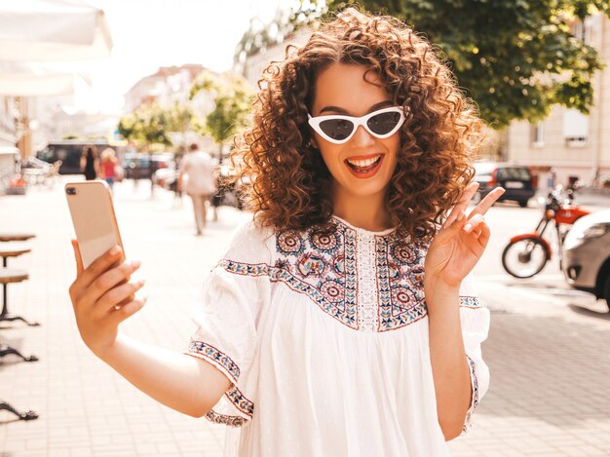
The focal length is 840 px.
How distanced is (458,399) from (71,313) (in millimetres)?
7438

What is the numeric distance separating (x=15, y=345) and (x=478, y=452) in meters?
4.33

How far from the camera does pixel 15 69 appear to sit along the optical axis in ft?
31.8

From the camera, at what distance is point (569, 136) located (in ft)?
125

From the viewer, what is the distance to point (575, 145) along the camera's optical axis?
37688 mm

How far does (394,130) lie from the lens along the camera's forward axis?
6.77ft

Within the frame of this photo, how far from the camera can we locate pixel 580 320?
29.8 ft

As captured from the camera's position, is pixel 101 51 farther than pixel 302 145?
Yes

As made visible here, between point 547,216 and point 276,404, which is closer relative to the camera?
point 276,404

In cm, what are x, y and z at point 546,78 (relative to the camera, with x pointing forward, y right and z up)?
(960, 276, 172)

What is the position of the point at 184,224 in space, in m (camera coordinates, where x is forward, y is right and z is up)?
(20.73, -2.97, 0.10)

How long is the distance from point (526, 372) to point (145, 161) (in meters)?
51.7

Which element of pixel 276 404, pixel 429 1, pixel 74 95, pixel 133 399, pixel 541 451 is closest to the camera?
pixel 276 404

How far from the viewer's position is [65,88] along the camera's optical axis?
1030 centimetres

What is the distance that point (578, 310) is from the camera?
966 centimetres

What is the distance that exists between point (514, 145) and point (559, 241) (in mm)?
32470

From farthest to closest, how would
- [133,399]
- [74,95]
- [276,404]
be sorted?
[74,95]
[133,399]
[276,404]

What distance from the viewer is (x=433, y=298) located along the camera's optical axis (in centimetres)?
205

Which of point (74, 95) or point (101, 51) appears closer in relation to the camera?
point (101, 51)

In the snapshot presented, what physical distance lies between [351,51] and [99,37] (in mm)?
3804

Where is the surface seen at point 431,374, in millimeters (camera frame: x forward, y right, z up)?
(1980, 298, -345)

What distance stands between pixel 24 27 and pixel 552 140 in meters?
36.9

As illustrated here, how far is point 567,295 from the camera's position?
34.6 ft
